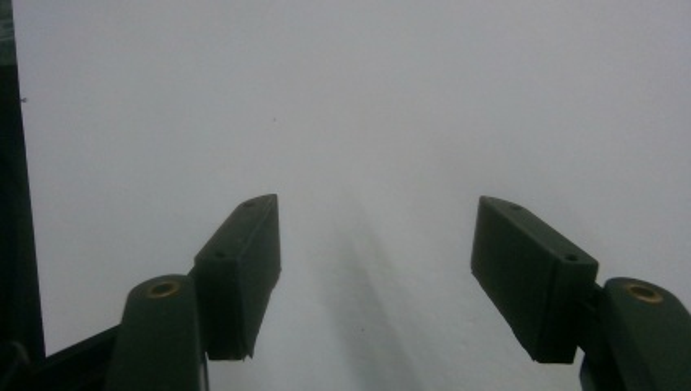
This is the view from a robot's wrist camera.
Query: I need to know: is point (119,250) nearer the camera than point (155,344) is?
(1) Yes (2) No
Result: 2
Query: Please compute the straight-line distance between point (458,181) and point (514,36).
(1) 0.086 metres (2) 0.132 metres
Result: 2
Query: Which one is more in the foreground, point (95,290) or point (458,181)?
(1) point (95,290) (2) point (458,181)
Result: 1
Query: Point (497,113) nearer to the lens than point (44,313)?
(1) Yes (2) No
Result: 2
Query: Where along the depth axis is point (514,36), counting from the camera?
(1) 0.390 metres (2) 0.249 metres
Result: 2
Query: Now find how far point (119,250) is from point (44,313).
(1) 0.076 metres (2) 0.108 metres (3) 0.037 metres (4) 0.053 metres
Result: 3
